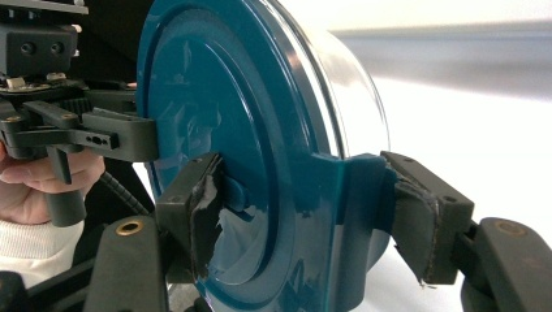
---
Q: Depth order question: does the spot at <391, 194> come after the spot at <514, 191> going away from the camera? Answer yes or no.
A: No
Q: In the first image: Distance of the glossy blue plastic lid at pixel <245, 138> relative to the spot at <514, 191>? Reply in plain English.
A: The distance of the spot at <514, 191> from the glossy blue plastic lid at pixel <245, 138> is about 15.7cm.
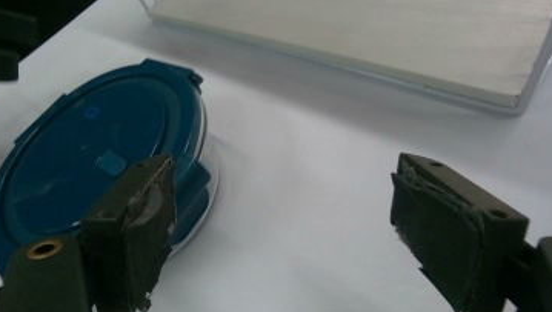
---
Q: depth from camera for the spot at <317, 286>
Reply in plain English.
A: The range from the camera to the spot at <317, 286> is 18.1cm.
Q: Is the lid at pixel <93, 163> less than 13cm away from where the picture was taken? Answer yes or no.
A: No
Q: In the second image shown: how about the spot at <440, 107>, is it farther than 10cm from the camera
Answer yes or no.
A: Yes
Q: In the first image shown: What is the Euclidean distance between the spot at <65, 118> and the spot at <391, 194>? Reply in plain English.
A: Between the spot at <65, 118> and the spot at <391, 194>, the distance is 15.8cm.
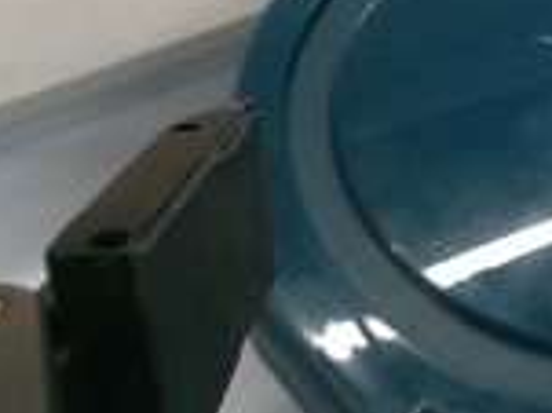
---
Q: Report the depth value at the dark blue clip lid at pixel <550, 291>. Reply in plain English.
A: The distance from the camera to the dark blue clip lid at pixel <550, 291> is 14.0cm.
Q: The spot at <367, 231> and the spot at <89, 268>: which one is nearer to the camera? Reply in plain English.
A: Comparing the spot at <367, 231> and the spot at <89, 268>, the smaller distance from the camera belongs to the spot at <89, 268>.
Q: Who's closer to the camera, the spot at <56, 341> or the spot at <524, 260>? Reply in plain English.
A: From the camera's viewpoint, the closer of the spot at <56, 341> and the spot at <524, 260> is the spot at <56, 341>.
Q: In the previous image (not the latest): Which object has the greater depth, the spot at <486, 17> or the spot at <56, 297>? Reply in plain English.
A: Comparing the spot at <486, 17> with the spot at <56, 297>, the object at greater depth is the spot at <486, 17>.
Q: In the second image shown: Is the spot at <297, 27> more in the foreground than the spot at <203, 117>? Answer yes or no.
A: No
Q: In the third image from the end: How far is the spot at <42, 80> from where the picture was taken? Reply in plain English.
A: By my estimate, the spot at <42, 80> is 19.8cm from the camera.
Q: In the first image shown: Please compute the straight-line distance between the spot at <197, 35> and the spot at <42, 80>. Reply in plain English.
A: The distance separating the spot at <197, 35> and the spot at <42, 80> is roughly 16.9cm.
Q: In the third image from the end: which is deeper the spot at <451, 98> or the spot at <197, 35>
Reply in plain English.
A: Looking at the spot at <451, 98> and the spot at <197, 35>, the one further back is the spot at <451, 98>.
